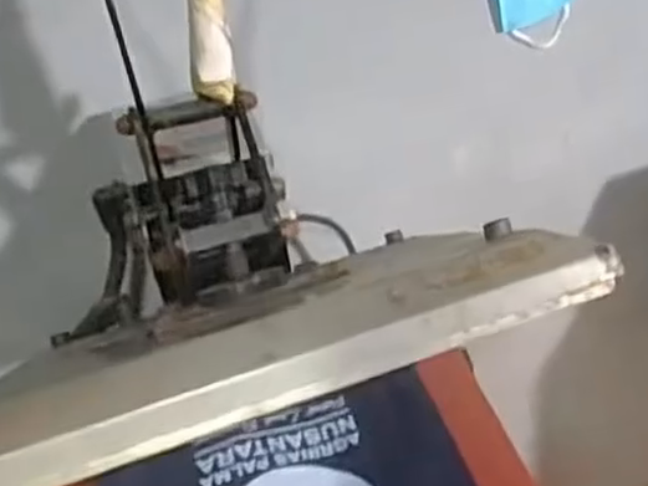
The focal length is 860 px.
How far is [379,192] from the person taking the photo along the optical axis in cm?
119.5

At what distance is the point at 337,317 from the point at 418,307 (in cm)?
4.1

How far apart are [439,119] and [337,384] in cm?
76.2

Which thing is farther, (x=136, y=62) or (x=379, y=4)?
(x=379, y=4)

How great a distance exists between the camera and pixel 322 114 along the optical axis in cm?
116.4

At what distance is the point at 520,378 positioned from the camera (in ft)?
4.47

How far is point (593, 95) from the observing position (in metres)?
1.04

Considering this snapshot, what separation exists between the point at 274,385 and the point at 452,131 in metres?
0.78

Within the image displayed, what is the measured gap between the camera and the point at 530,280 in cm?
42.7

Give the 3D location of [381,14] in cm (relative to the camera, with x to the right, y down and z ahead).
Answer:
(7.5, -29.4, 109.3)

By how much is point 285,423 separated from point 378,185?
1.585 ft

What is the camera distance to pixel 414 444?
0.75 m

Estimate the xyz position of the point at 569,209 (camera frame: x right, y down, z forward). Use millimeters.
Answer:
(328, -45, 1115)

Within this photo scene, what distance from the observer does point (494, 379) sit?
4.417ft

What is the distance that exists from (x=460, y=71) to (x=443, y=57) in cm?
2.9

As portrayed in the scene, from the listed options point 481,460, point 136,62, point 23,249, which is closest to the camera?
point 481,460

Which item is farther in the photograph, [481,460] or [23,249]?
[23,249]

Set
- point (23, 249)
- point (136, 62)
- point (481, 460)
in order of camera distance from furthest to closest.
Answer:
point (23, 249) > point (136, 62) > point (481, 460)

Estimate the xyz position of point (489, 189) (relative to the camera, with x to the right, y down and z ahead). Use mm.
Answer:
(226, -73, 1148)

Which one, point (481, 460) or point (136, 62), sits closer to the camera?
point (481, 460)

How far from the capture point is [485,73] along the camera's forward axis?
1088 millimetres

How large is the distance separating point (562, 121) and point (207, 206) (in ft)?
2.03

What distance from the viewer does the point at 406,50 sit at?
1.11 meters
